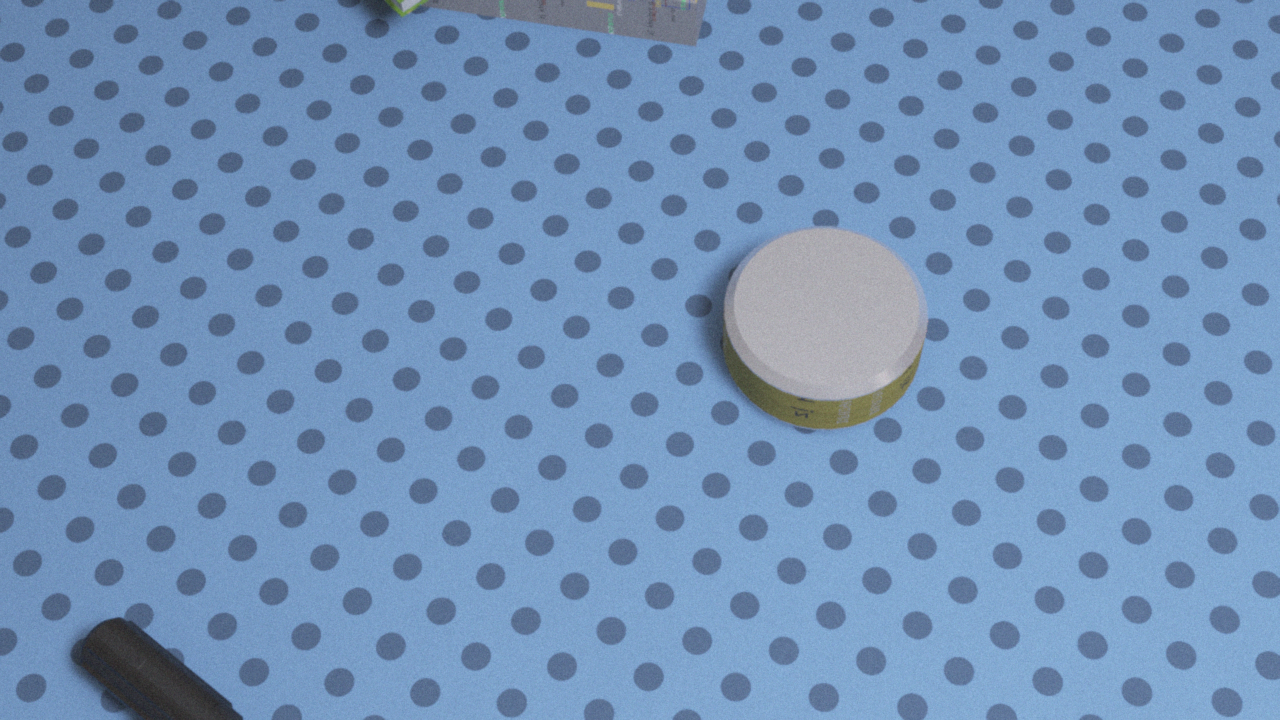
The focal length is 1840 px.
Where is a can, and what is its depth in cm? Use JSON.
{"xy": [824, 327], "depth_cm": 76.1}
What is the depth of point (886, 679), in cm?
72.2
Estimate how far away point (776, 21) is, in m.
0.888
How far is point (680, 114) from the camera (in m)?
0.861
